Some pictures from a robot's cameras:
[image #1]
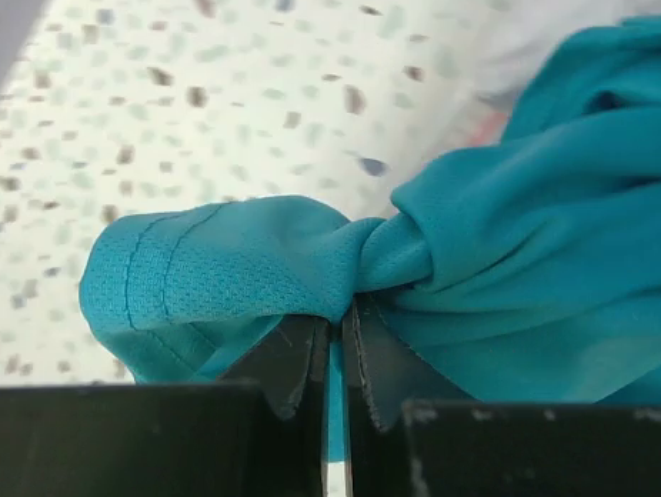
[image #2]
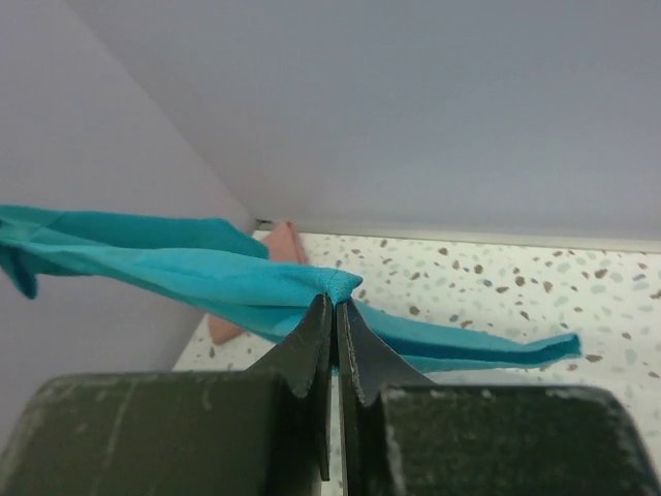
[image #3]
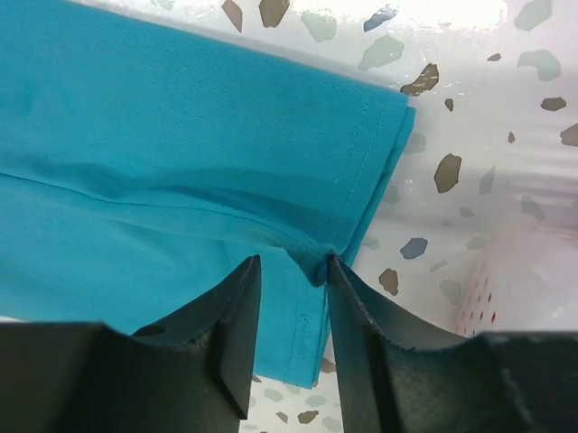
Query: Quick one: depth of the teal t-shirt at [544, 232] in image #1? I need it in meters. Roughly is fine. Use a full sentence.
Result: Seen from the camera, the teal t-shirt at [544, 232] in image #1 lies at a depth of 0.14 m.
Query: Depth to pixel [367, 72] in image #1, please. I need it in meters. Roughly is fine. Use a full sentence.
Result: Pixel [367, 72] in image #1 lies at roughly 0.42 m from the camera.
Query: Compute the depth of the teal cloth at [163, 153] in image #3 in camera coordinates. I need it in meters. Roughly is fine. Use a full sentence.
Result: The distance from the camera to the teal cloth at [163, 153] in image #3 is 0.19 m.
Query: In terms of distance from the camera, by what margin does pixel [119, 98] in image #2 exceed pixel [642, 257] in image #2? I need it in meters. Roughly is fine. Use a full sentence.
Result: Along the optical axis, pixel [119, 98] in image #2 is offset behind pixel [642, 257] in image #2 by 0.19 m.
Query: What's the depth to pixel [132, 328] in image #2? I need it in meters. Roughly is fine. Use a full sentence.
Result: From the lens, pixel [132, 328] in image #2 is about 0.84 m away.
